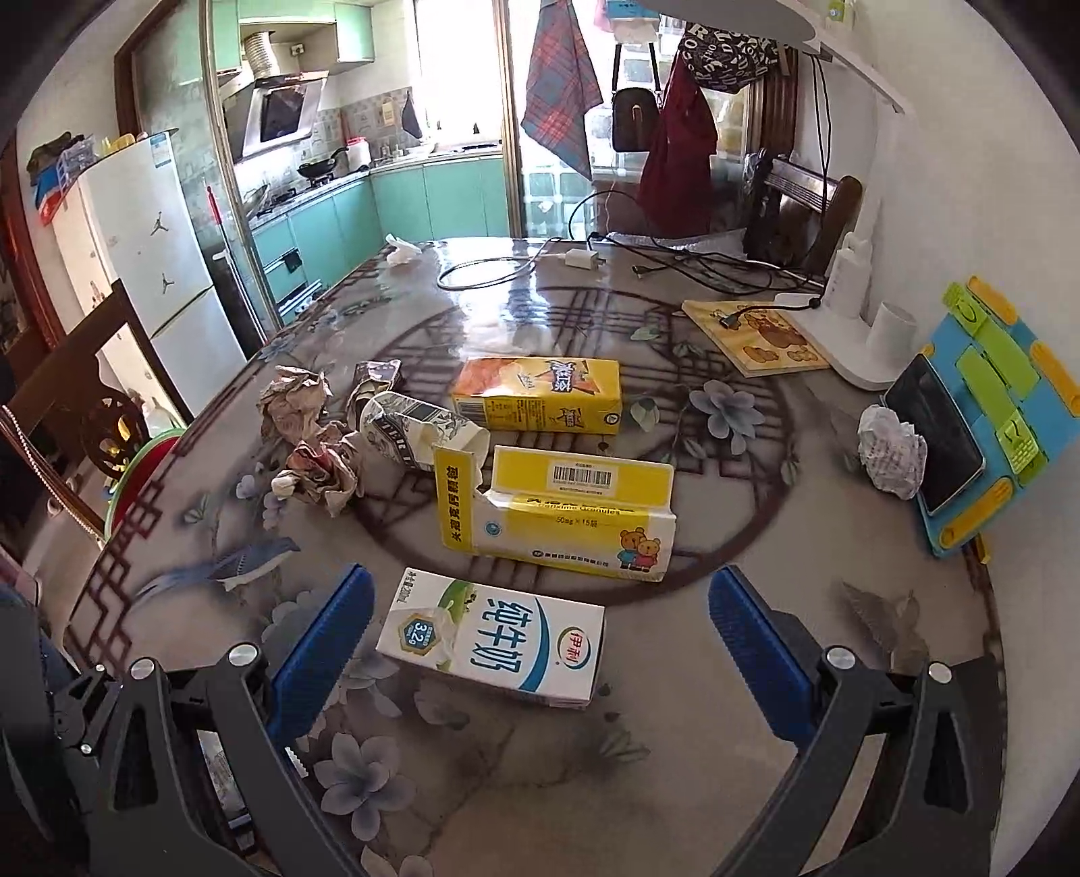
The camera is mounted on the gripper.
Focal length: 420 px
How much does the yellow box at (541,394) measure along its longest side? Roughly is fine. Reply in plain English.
Roughly 134 mm at its longest.
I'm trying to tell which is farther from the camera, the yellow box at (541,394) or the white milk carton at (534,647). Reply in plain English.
the yellow box
